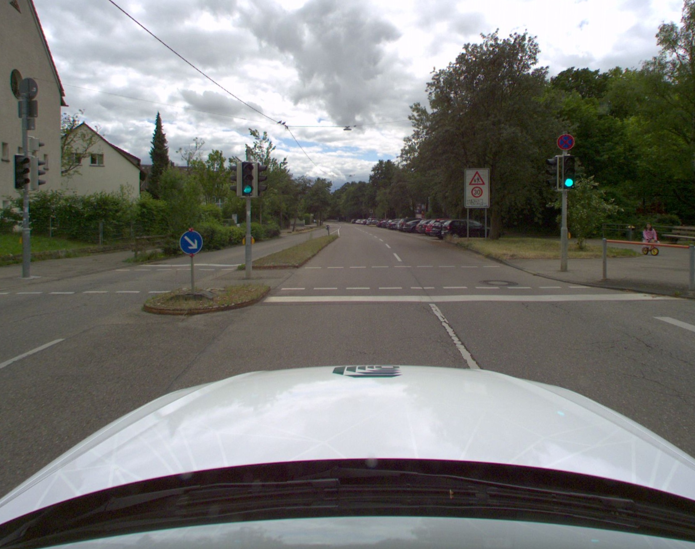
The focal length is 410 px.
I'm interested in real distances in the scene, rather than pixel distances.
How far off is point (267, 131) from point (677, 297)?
28947 millimetres

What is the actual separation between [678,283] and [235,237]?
2083cm

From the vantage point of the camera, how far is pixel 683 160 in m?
23.5

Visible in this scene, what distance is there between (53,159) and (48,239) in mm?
13322

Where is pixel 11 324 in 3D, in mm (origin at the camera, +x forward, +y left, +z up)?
(6411, 4957, -688)

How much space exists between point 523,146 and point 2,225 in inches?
874

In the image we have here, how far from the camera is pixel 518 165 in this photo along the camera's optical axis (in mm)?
17513

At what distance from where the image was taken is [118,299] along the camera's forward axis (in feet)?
27.3

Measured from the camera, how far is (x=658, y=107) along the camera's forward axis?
2280 cm

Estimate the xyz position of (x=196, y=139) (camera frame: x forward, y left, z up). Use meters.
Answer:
(47.76, 18.02, 16.03)

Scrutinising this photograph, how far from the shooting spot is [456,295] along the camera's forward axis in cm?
791

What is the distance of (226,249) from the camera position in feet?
70.8

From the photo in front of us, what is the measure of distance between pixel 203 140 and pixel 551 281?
4694cm

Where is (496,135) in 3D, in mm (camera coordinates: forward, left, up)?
(17502, -6769, 6168)

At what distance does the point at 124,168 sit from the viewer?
44352 millimetres

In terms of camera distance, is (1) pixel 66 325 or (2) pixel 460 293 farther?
(2) pixel 460 293

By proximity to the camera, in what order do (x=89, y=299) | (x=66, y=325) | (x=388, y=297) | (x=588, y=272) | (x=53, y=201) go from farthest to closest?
1. (x=53, y=201)
2. (x=588, y=272)
3. (x=89, y=299)
4. (x=388, y=297)
5. (x=66, y=325)

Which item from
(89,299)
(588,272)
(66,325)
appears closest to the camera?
(66,325)

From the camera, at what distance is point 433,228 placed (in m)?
28.9

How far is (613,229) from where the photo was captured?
25054mm

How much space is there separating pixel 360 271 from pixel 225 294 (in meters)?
4.64

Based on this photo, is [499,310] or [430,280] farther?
[430,280]

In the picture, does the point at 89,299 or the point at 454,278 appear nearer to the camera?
the point at 89,299
